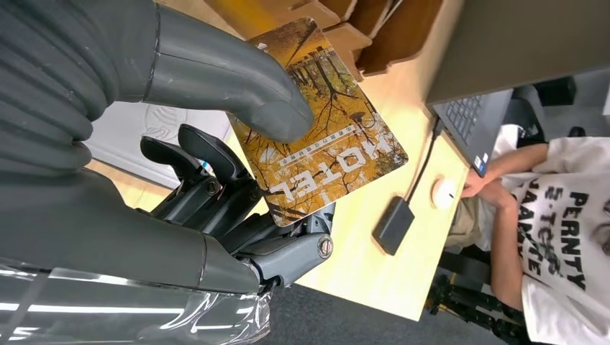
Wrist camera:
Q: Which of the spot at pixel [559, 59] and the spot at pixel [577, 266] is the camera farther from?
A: the spot at pixel [577, 266]
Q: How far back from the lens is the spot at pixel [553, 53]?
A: roughly 31.5 cm
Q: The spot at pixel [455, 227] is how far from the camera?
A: roughly 86.5 cm
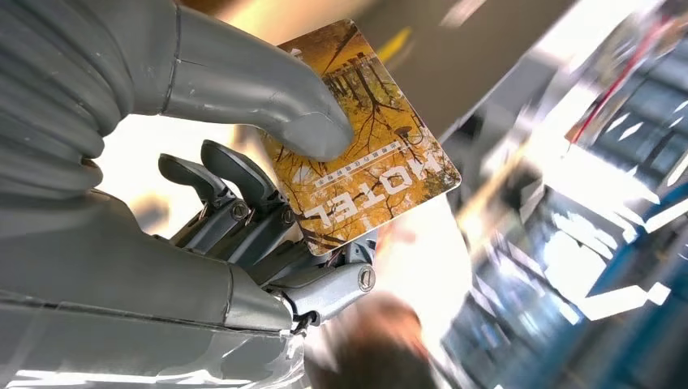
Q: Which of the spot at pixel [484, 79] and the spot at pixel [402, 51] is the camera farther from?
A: the spot at pixel [402, 51]
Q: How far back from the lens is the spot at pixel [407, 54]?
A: roughly 36.9 cm
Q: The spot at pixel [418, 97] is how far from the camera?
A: roughly 32.8 cm
